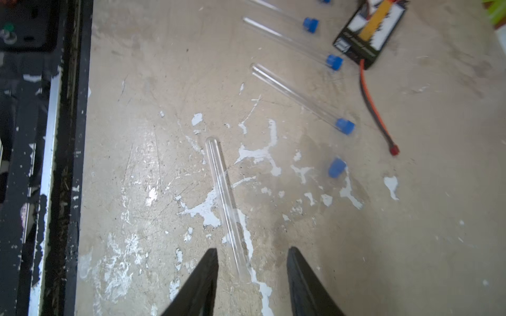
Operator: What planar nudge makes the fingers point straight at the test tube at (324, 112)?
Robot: 3.9 inches right; 1.1 inches up.
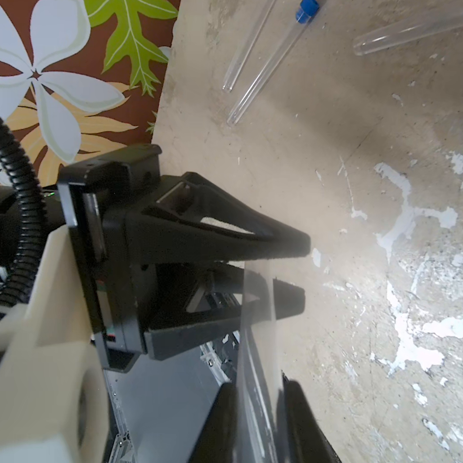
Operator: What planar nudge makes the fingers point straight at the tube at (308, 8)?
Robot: 1.8 inches right; 5.2 inches up.
